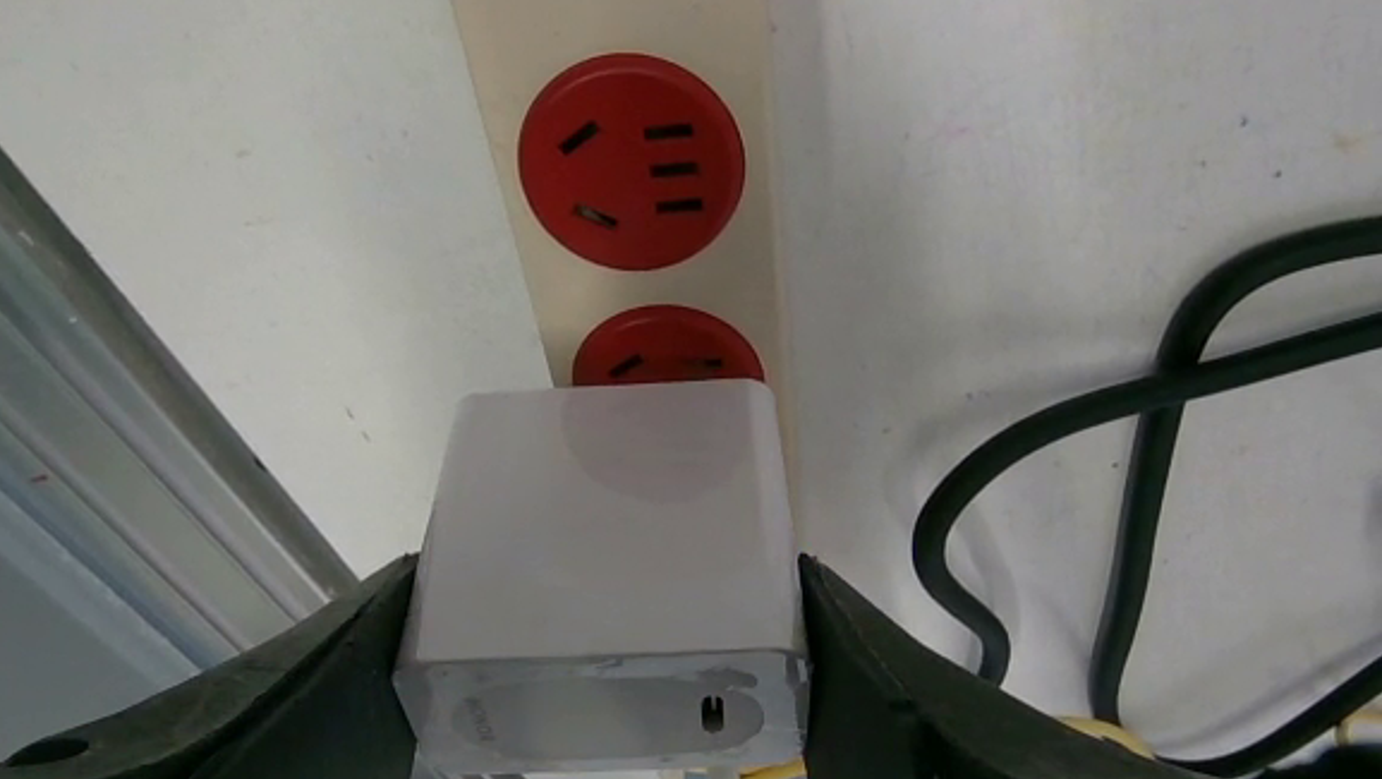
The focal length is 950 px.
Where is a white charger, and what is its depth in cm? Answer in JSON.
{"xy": [607, 614], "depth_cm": 12.5}
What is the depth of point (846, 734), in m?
0.10
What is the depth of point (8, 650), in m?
0.32
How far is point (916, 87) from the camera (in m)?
0.17
